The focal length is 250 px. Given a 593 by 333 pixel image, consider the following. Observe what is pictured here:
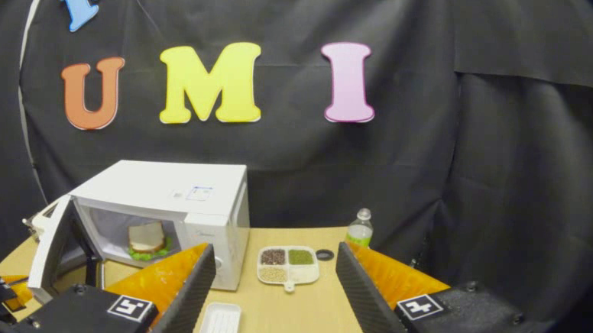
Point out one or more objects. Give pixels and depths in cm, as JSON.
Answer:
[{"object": "empty white tray", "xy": [221, 328], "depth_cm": 38.1}, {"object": "green bottle", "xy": [361, 229], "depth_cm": 54.2}, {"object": "microwave", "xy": [189, 188], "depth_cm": 52.3}, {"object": "sandwich", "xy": [148, 240], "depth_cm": 54.4}]

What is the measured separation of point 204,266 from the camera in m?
0.11

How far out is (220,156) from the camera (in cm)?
83.1

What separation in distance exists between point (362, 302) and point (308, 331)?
451 mm

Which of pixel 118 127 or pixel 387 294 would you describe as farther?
pixel 118 127

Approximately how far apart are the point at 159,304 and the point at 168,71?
2.840ft

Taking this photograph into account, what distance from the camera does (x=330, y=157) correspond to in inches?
33.15

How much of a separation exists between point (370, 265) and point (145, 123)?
0.90 m

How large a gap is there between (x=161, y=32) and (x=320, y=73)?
595 mm

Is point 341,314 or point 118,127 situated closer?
point 341,314

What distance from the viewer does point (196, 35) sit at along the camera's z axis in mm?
679

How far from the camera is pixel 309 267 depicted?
61.0cm

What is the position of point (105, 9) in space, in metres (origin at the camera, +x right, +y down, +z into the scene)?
(-0.733, -0.705, 0.534)

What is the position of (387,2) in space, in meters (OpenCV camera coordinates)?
(0.358, -0.662, 0.653)

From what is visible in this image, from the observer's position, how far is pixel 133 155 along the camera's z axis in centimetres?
78.2

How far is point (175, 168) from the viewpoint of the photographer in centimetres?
63.5

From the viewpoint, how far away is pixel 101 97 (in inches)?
26.81

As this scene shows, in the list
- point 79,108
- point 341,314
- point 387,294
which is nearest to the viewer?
point 387,294
